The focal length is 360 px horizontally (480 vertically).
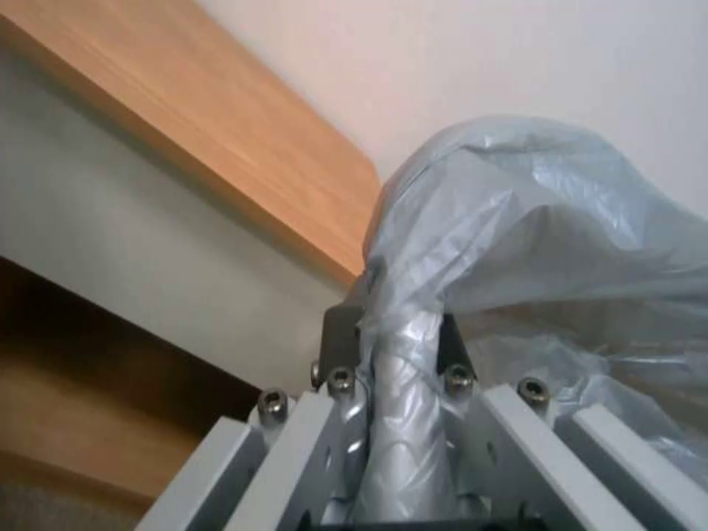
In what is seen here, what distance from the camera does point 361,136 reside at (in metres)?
0.641

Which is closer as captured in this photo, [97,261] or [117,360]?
[97,261]

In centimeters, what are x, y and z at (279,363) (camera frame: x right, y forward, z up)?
(-8.3, 40.3, -8.1)

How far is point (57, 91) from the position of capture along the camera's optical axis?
0.859ft

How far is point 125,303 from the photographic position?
347mm

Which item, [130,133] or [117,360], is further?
[117,360]

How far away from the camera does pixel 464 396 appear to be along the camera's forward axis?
0.102m

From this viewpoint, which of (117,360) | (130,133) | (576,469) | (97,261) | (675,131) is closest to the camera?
(576,469)

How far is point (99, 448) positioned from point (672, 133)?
107.3 centimetres

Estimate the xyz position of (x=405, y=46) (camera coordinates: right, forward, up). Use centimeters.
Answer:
(8.5, 58.6, 27.3)

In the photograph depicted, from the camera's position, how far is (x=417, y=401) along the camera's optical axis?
0.331 ft

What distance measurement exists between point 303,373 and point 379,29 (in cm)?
42.1

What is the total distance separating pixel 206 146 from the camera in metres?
0.300

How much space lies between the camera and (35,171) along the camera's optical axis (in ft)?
0.938

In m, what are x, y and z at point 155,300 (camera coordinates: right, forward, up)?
(-0.195, 0.350, -0.024)

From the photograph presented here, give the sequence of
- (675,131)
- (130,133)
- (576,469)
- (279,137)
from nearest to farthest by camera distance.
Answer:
1. (576,469)
2. (130,133)
3. (279,137)
4. (675,131)

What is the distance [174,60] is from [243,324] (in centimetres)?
21.6

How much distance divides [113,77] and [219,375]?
18.39 inches

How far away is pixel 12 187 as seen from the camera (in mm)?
290

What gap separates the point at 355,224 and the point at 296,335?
116mm

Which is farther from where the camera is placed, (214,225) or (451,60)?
(451,60)

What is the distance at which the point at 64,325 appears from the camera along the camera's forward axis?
0.527 meters

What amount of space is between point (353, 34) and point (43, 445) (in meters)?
0.602
